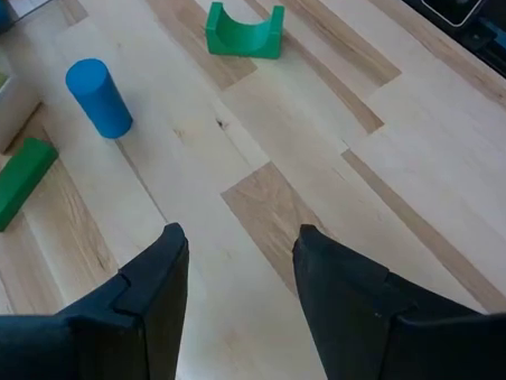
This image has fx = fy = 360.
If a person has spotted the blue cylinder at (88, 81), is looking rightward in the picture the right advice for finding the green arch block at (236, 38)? yes
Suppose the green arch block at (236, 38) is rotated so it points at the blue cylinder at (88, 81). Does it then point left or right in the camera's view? left
